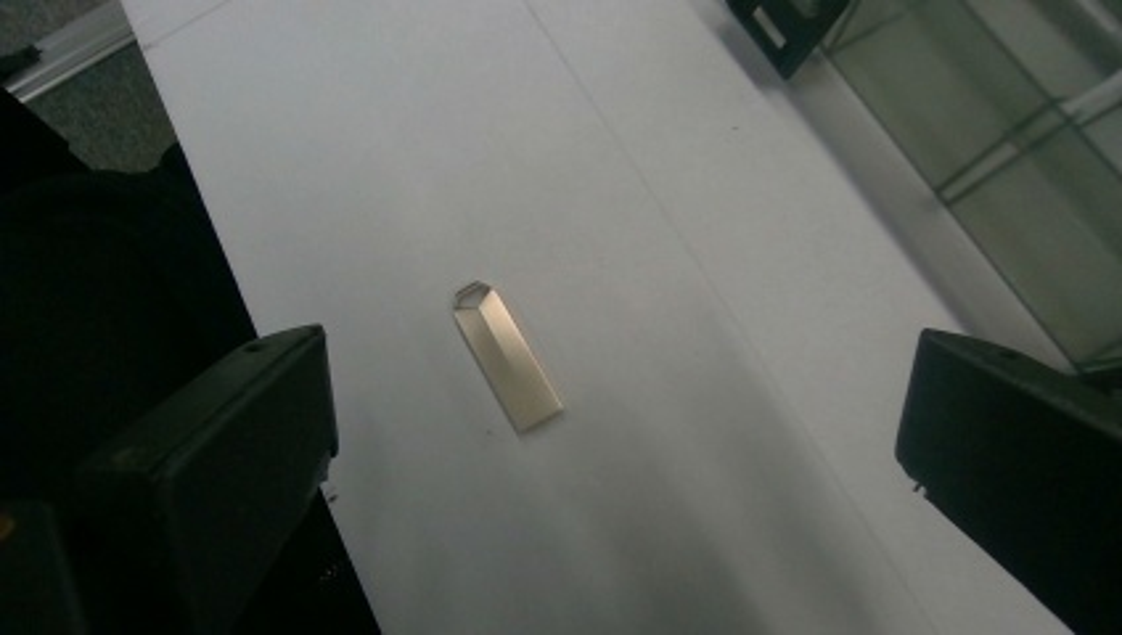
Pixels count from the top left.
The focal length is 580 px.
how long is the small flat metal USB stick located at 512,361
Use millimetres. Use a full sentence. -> The longest side of the small flat metal USB stick located at 512,361 is approximately 40 millimetres.
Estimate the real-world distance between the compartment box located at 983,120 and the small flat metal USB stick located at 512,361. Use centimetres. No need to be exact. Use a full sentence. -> In the real scene, the compartment box located at 983,120 and the small flat metal USB stick located at 512,361 are separated by 11 centimetres, point to point.
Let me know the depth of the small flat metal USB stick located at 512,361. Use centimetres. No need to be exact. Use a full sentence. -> The estimated depth of the small flat metal USB stick located at 512,361 from the camera is 14 centimetres.
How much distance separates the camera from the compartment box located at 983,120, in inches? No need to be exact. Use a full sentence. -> The camera sees the compartment box located at 983,120 at a depth of 4 inches.
